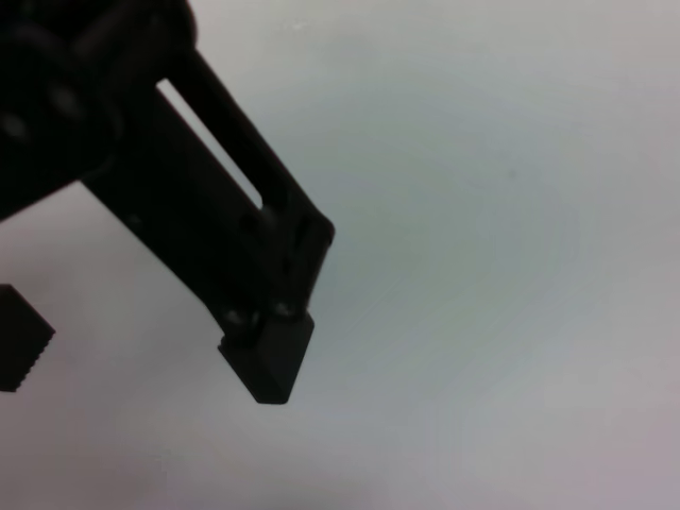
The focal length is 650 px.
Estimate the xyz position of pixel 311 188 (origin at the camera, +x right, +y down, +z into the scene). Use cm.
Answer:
(-0.7, -2.3, 20.9)

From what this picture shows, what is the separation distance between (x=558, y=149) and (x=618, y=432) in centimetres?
8.7

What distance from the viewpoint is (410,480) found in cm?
19.2

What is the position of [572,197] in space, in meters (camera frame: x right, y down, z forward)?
(0.074, -0.019, 0.202)

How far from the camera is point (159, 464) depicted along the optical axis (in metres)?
0.199

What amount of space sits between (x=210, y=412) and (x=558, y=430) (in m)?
0.104

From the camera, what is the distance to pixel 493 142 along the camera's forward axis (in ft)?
0.676

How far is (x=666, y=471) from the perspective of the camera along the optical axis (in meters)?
0.187

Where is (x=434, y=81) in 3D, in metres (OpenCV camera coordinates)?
(0.033, -0.058, 0.212)

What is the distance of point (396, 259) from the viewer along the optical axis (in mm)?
203

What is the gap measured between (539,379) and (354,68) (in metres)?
0.115

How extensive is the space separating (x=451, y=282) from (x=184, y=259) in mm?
118

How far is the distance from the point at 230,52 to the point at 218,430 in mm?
124

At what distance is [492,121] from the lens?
0.207m

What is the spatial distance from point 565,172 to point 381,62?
6.9 cm

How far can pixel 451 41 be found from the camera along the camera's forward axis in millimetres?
213

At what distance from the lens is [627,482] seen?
188 mm

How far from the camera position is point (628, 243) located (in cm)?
19.8
